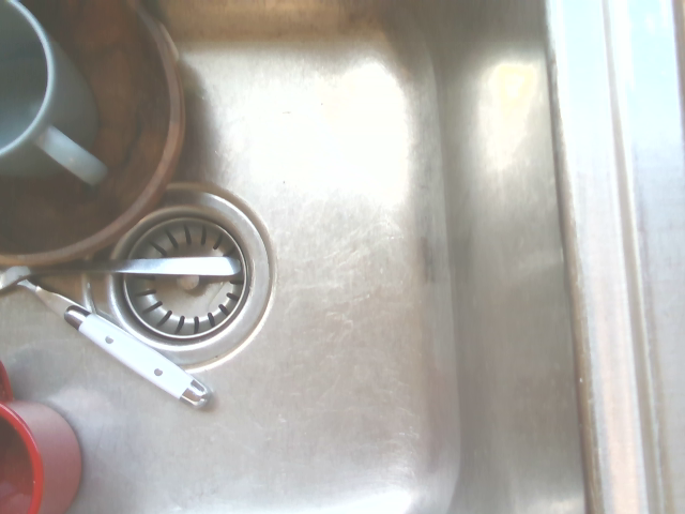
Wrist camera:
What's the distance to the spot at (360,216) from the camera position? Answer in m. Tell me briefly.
Along the camera's viewing axis, the spot at (360,216) is 0.413m out.
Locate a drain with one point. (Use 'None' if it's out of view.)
(230,311)
